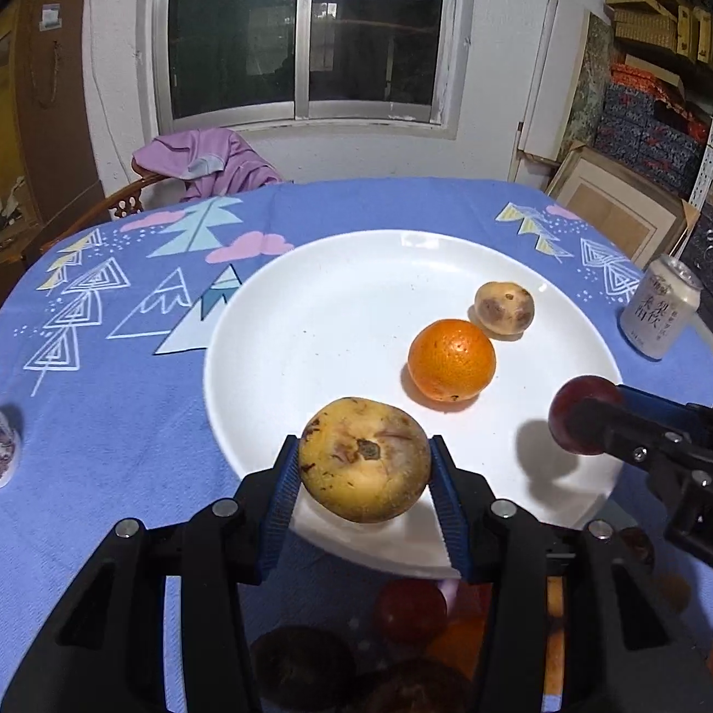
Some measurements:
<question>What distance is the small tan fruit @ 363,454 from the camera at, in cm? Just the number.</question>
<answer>9.9</answer>
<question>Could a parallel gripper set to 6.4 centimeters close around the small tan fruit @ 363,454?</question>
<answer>yes</answer>
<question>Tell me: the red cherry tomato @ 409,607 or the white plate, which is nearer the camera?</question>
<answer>red cherry tomato</answer>
